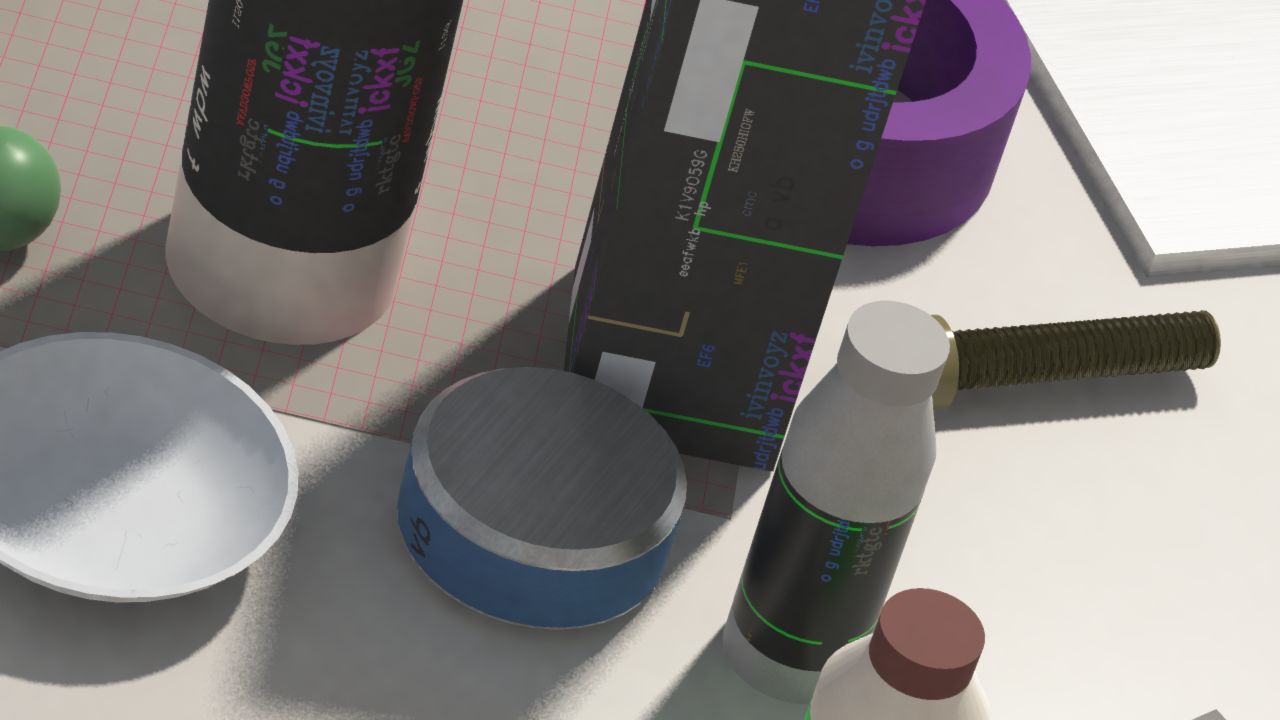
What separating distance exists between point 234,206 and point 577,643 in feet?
0.571

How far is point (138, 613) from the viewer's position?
4.148 feet

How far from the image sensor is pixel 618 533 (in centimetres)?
127.8

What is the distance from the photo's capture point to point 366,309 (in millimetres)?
1364

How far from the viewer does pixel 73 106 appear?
4.657ft

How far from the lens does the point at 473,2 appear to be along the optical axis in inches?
59.16

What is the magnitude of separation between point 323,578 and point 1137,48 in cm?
42.6

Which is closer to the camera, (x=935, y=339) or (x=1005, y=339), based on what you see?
(x=935, y=339)

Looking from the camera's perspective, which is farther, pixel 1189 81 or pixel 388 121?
pixel 1189 81

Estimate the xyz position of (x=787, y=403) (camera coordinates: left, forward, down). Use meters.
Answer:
(-0.046, 1.341, 0.014)

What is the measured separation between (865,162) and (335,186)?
6.53 inches

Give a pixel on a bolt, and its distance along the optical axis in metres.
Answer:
(1076, 351), 1.402 metres

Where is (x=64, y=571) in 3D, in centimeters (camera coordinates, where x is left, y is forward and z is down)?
(17.0, 126.4, 6.2)

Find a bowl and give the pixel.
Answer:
(135, 468)

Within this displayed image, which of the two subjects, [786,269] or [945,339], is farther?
[786,269]

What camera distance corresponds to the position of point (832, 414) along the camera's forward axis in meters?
1.227

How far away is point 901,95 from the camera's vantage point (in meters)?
1.516

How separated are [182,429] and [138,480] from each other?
2.3cm

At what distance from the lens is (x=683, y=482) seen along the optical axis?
1304 mm
